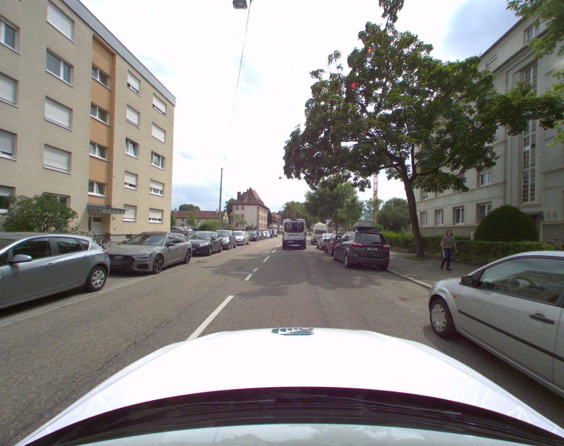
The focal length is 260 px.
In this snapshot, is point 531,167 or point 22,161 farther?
point 531,167

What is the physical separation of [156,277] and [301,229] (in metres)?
13.2

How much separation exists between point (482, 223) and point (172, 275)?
49.6 feet

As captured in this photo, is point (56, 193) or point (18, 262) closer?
point (18, 262)

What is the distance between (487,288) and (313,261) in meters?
9.82

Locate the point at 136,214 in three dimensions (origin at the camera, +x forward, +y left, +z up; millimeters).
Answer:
(23527, 12956, 728)

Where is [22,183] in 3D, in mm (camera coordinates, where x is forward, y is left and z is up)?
(14328, 13854, 2078)

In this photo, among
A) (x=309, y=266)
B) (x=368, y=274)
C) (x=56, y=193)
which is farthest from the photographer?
(x=56, y=193)

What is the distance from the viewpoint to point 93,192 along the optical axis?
19.4 metres

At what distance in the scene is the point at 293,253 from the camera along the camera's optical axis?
17462 millimetres

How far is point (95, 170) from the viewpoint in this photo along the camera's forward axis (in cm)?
1942

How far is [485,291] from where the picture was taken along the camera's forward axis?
9.83ft

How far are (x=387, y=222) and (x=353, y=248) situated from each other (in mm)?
49620

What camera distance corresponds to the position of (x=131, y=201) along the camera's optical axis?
2279 cm

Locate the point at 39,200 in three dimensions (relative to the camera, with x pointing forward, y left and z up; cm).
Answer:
(1368, 1242, 112)

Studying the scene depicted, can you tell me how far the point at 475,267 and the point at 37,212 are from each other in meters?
17.4

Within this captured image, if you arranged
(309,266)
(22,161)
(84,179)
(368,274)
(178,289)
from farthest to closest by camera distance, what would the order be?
(84,179)
(22,161)
(309,266)
(368,274)
(178,289)

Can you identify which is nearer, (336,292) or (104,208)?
(336,292)

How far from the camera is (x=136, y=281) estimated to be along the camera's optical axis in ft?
26.7

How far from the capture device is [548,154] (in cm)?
1531

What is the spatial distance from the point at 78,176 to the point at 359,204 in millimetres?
27463

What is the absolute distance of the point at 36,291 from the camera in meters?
5.19

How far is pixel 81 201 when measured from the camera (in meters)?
17.9
